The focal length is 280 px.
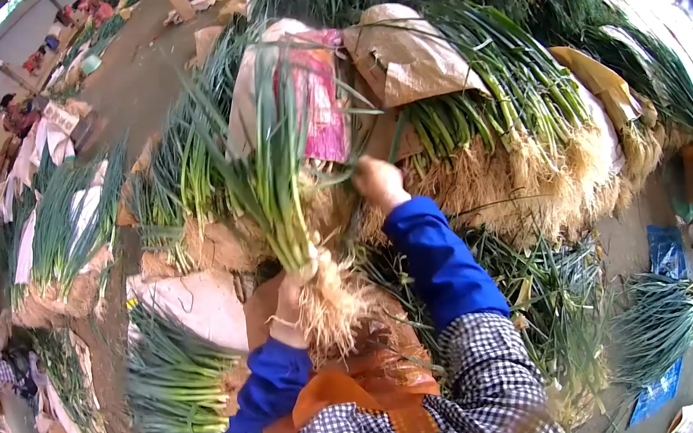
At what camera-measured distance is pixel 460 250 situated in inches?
15.87

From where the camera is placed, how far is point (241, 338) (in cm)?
87.9

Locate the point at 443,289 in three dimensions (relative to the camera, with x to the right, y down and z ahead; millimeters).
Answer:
(142, 104, 385)

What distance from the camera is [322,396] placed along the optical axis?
0.342 metres

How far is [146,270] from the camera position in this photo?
91.8cm

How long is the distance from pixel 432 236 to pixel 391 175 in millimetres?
154

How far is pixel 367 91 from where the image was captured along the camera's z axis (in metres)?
0.684

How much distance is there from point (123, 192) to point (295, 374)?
1.558 m

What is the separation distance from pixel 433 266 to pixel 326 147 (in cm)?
33.8

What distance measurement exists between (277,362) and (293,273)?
138 millimetres

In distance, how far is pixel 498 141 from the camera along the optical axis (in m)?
0.498

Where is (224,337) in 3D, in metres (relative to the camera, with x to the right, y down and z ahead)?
(-0.444, 0.440, 0.899)

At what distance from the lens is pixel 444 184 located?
55.3cm

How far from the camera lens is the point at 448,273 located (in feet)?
1.269

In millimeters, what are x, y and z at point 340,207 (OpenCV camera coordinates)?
(-12, -20, 612)

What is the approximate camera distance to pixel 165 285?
0.977 meters
